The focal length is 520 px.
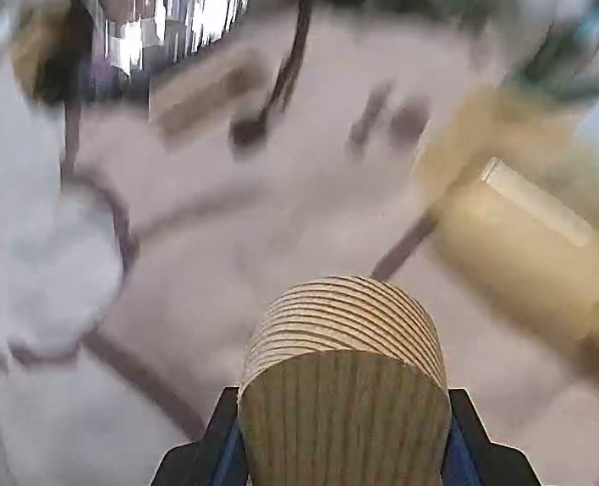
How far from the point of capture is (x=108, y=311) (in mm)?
224

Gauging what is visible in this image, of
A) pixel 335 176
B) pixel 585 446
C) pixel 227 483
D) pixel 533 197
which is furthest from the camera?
pixel 335 176

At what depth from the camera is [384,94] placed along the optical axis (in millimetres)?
209

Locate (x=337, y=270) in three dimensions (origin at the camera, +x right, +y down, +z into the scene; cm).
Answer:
(1.4, 1.0, 19.4)

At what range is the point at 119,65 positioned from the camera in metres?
0.23

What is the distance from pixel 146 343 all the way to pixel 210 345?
0.101 feet

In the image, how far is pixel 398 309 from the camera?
0.355 ft

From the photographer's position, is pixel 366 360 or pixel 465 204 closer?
pixel 366 360

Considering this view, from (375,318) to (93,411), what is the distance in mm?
163

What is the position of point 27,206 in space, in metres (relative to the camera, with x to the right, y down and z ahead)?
(-0.149, -0.021, 0.259)

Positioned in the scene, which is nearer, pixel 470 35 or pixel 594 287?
pixel 594 287

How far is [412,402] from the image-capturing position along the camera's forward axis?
0.311 ft

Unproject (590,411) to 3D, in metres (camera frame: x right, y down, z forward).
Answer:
(0.100, 0.058, 0.154)

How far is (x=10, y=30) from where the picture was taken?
297mm

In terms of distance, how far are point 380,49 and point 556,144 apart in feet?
0.28

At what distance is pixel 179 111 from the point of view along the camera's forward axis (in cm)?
22.6

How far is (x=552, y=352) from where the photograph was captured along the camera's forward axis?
164mm

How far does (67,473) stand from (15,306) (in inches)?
3.61

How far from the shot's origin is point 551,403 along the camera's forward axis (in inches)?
6.27

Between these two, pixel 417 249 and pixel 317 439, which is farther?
pixel 417 249

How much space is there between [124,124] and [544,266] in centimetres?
20.4

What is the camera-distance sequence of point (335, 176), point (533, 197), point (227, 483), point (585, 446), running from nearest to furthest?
point (227, 483) → point (585, 446) → point (533, 197) → point (335, 176)

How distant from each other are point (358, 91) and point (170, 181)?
91 millimetres
